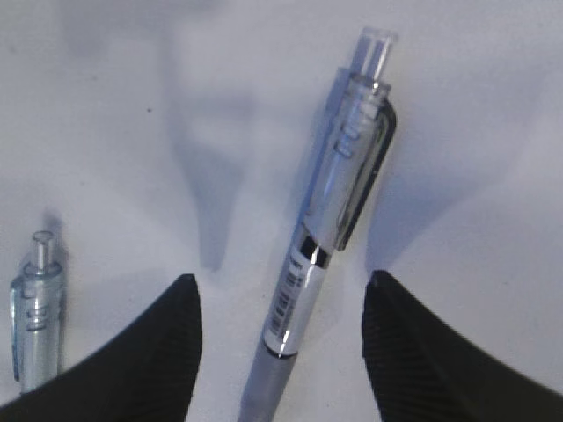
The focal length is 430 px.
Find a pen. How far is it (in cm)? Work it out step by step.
Location: (362, 125)
Edge pixels: (299, 222), (348, 238)
Size in pixels = √((348 − 299)² + (238 − 222)²) = 52 px
True size ≈ 1.4 cm
Depth = focal length × true size / size in pixels = 430 × 1.4 / 52 = 11.6 cm
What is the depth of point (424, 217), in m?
0.123
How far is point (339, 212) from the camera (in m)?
0.115
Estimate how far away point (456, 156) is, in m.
0.116
